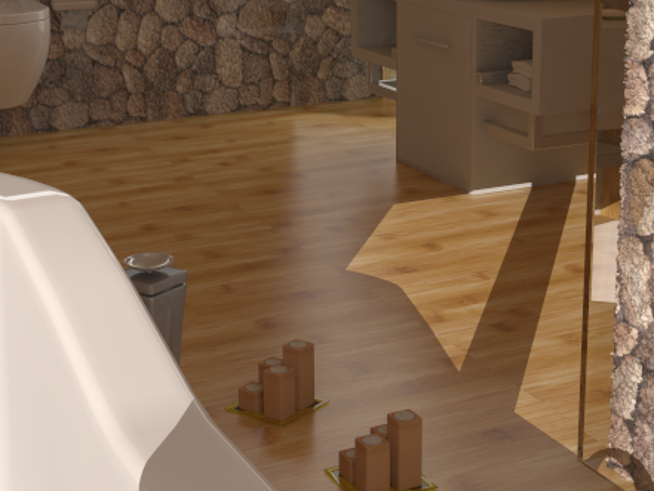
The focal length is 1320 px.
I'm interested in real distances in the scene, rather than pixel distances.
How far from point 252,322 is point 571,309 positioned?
0.72 m

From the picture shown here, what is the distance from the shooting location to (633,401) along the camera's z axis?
213 cm

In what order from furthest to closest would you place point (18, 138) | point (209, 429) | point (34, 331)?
1. point (18, 138)
2. point (34, 331)
3. point (209, 429)

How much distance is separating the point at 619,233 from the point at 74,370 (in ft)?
3.91

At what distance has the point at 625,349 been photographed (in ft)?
6.99

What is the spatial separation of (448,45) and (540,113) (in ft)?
1.62

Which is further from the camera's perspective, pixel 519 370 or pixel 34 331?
pixel 519 370

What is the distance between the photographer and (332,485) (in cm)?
222

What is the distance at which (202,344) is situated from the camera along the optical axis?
2.82 meters

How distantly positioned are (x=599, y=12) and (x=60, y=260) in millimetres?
1126

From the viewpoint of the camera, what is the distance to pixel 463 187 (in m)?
3.99

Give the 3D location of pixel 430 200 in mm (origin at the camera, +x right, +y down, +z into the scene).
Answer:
(307, -132, 3888)

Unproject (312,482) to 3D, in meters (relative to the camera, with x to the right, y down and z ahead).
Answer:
(-0.02, 0.39, 2.23)

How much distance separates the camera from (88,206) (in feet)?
12.7

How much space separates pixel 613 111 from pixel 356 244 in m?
1.49

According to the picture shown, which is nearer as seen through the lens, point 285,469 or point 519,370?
point 285,469

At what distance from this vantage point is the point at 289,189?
4.03 metres

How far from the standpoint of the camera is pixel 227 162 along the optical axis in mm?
4362

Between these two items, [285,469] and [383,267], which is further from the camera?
[383,267]

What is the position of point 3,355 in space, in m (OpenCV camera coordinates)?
(-0.33, 0.11, 1.35)

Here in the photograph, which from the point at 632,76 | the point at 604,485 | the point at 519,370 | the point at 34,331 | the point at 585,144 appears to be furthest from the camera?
the point at 585,144

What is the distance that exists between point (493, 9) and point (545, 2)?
0.22m

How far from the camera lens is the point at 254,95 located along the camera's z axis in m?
5.13
